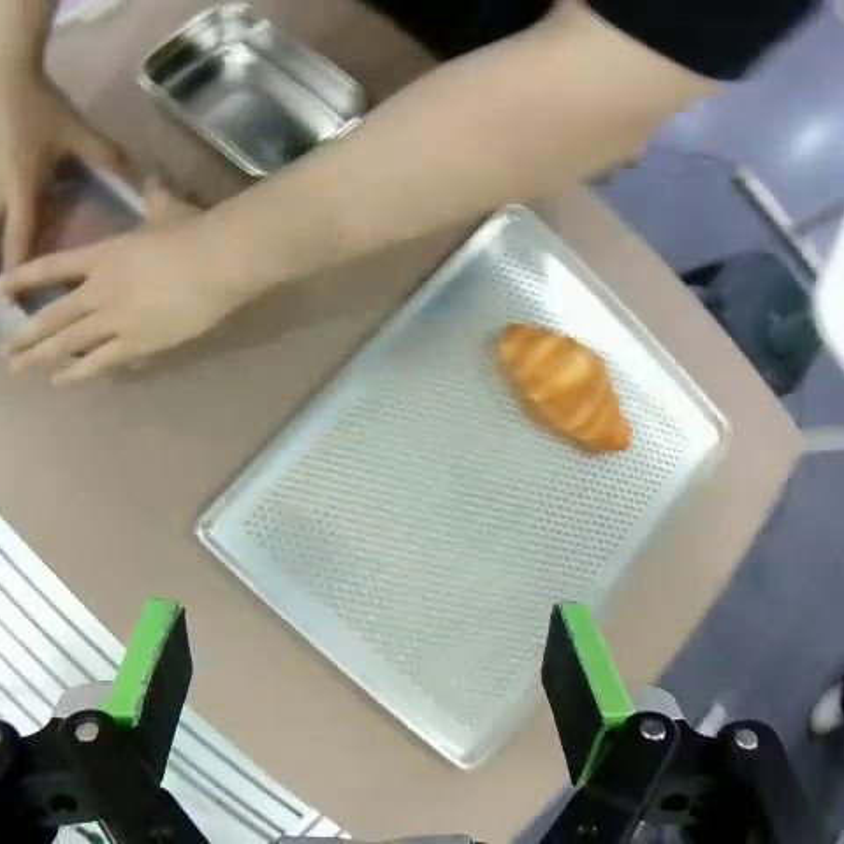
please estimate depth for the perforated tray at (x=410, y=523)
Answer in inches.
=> 20.2 in.
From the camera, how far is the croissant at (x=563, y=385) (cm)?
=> 49.6 cm.
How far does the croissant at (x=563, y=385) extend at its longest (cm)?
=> 12.1 cm.
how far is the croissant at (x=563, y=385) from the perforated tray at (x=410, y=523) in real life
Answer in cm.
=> 16.6 cm.
